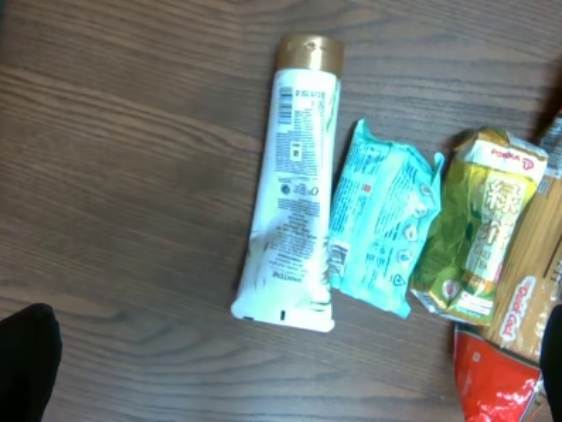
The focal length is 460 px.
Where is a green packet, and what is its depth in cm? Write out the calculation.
Location: (387, 204)
Edges: (358, 297), (405, 144)
Apparent size = sqrt((405 - 358)**2 + (297 - 144)**2) = 160 px
True size ~ 12.0 cm
Distance from the camera = focal length * true size / apparent size = 460 * 12.0 / 160 = 34.5 cm
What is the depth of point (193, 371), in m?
0.367
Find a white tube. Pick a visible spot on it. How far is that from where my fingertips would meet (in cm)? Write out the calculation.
Where the fingertips would meet: at (288, 331), depth ~ 9.5 cm
White tube: at (283, 289), depth ~ 33.2 cm
Ahead = object depth - fingertip depth = 33.2 - 9.5 = 23.7 cm
Right of the fingertips ~ -0.6 cm
Down from the fingertips ~ 5.4 cm
Straight-line distance = sqrt(ahead**2 + right**2 + down**2) = sqrt(23.7**2 + (-0.6)**2 + 5.4**2) = 24.3 cm
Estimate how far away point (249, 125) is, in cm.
36.5
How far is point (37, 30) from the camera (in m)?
0.364
